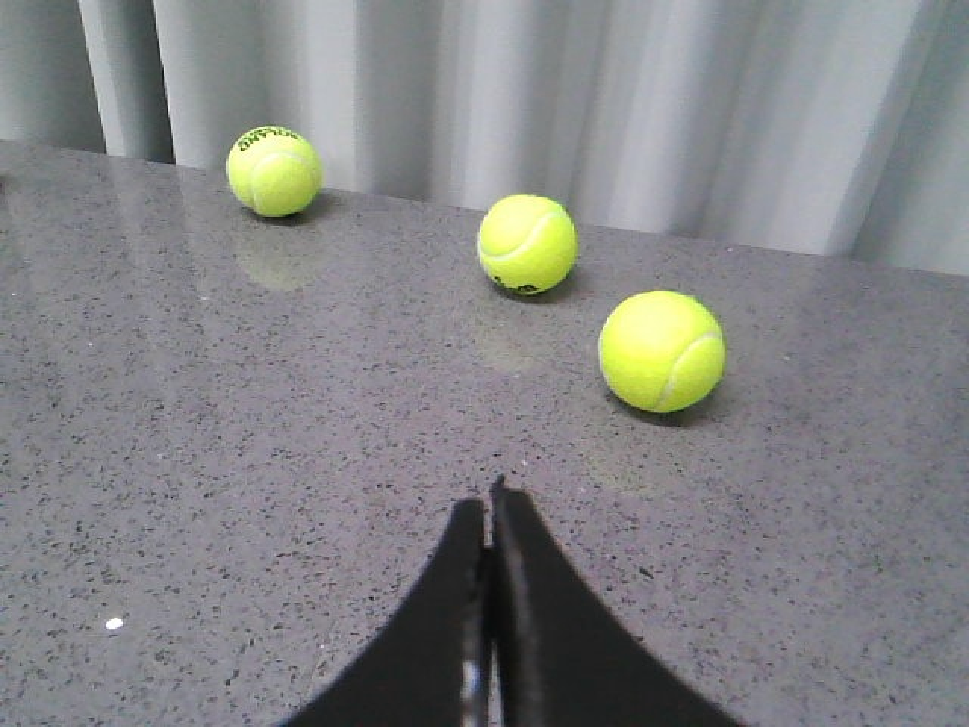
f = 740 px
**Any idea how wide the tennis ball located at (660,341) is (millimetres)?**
roughly 65 mm

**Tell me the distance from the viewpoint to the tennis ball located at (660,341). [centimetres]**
I'd say 38.4 cm.

